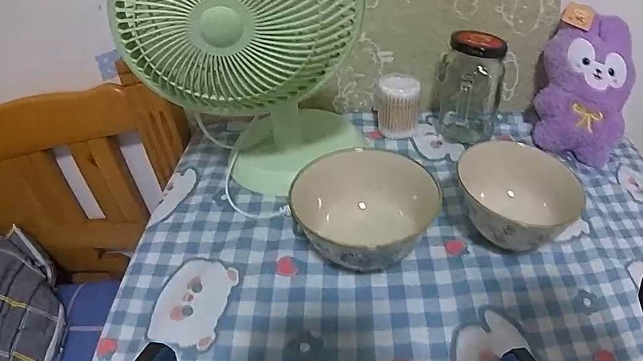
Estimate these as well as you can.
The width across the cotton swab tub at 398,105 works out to 5.8 centimeters.
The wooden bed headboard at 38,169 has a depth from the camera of 57.1 centimeters.
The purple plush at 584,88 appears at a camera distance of 39.3 centimeters.
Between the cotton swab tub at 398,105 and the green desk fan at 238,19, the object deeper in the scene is the cotton swab tub.
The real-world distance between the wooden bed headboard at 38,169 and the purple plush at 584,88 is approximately 91.5 centimeters.
